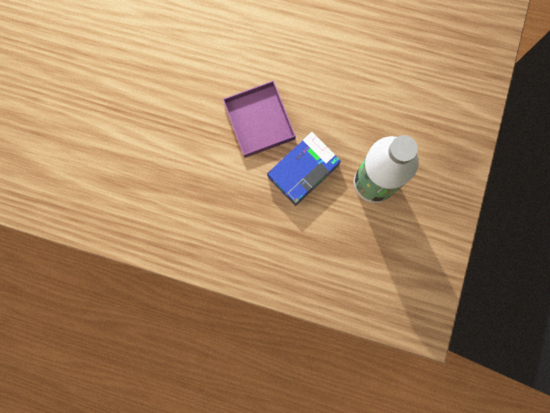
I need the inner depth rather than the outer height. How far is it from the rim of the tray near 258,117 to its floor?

15 mm

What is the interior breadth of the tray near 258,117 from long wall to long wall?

80 mm

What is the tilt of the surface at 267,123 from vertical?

90°

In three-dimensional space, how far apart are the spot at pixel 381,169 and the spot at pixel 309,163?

143 mm

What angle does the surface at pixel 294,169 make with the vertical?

90°

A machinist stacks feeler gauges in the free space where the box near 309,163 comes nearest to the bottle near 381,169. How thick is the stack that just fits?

28 mm

